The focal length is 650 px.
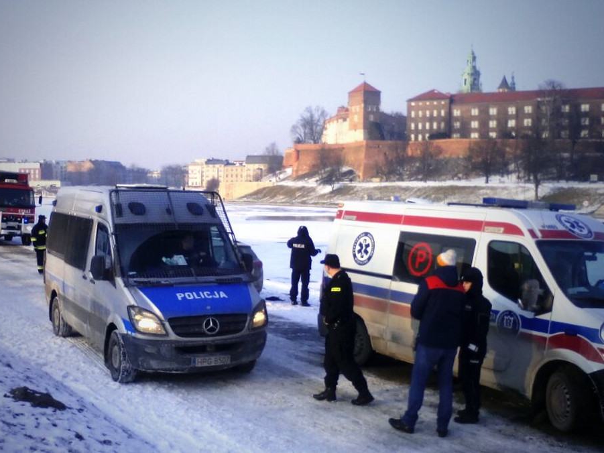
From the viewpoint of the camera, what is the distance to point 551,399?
721 cm

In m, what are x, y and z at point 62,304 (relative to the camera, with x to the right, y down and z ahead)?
(-3.99, 1.30, 10.62)

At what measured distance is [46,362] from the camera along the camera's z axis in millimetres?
9153

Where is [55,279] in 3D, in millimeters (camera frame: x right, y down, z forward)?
(-4266, 911, 11029)

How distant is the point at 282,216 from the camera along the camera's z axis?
62005mm

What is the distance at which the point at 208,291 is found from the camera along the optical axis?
27.4 feet

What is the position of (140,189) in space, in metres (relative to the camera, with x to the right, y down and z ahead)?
(-2.40, -0.55, 9.54)

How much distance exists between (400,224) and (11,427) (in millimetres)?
5808

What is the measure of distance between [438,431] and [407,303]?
225 centimetres

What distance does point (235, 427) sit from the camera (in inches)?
271

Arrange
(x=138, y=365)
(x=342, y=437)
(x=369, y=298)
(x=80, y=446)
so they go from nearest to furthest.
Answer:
(x=80, y=446)
(x=342, y=437)
(x=138, y=365)
(x=369, y=298)

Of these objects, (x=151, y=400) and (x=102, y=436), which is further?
(x=151, y=400)

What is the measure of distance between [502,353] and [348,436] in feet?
7.25

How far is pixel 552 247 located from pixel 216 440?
173 inches

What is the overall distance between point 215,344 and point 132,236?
2.00 metres

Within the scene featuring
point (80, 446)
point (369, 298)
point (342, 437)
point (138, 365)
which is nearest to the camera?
point (80, 446)

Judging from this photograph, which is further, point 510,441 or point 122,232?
point 122,232

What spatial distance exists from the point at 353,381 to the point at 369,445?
1287mm

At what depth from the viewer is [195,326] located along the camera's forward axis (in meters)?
7.98

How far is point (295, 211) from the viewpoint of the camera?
248 feet

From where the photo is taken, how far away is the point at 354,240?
10.3 m

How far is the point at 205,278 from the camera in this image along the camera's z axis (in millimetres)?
8706

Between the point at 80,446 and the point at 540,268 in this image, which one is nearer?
the point at 80,446
